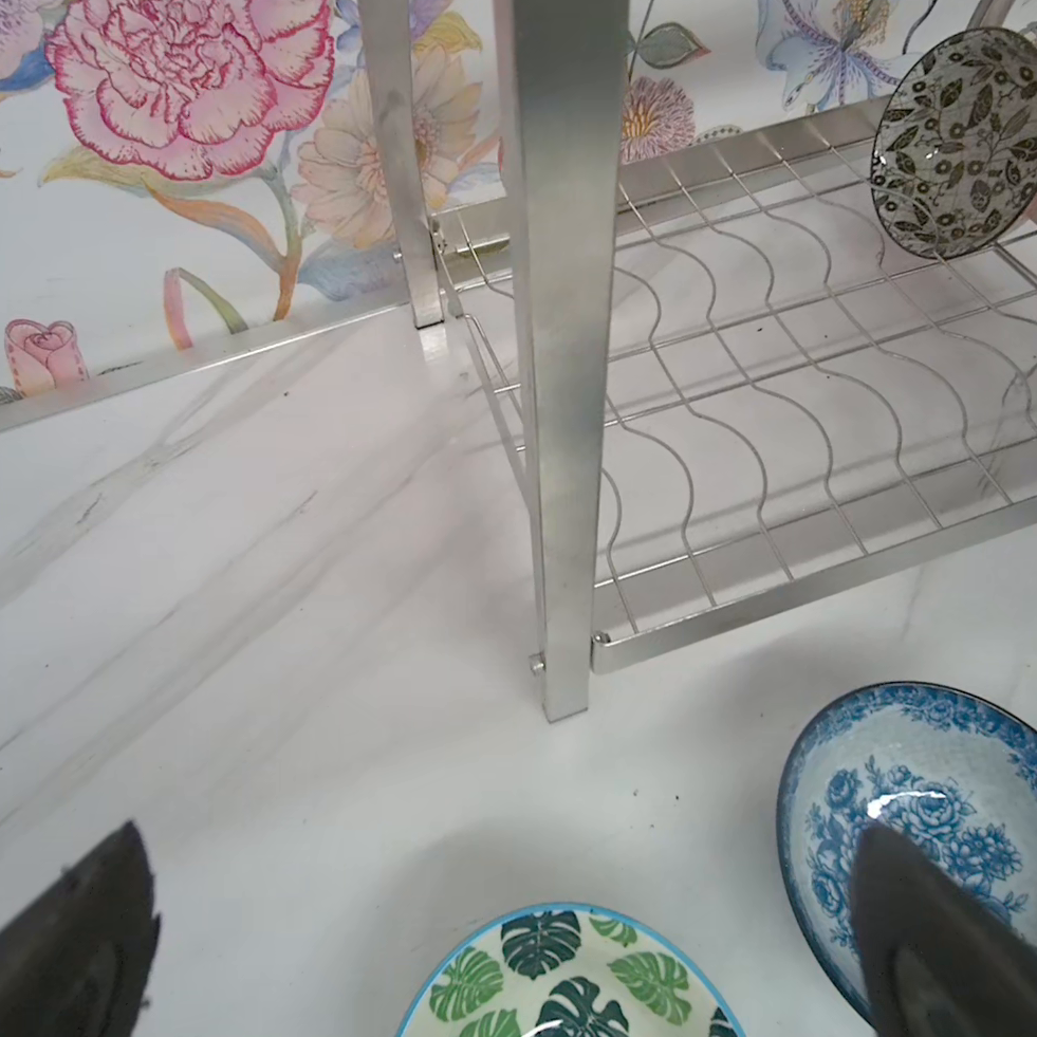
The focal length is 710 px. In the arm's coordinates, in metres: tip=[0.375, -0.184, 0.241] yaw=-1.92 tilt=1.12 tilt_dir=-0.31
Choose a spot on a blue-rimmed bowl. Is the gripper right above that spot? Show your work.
Blue-rimmed bowl: pixel (565, 1004)
Spot straight below the gripper: (536, 984)
Offset right in the picture ≈ 0.011 m
Offset up in the picture ≈ -0.006 m
Picture right, in the arm's axes = (cos(yaw), sin(yaw)) = (cos(-1.92), sin(-1.92)) = (-0.342, -0.940)
Picture up, in the arm's axes = (-sin(yaw), cos(yaw)) = (0.940, -0.342)
Move = offset right × picture right + offset up × picture up = 0.011 × (-0.342, -0.940) + (-0.006) × (0.940, -0.342) = (-0.009, -0.008) m
New position = tip + move = (0.375, -0.184) + (-0.009, -0.008) = (0.366, -0.192) m
Distance to move = √((-0.009)² + (-0.008)²) = 0.012 m
Lined up (within 0.02 m)? 0.012 < 0.02, so yes
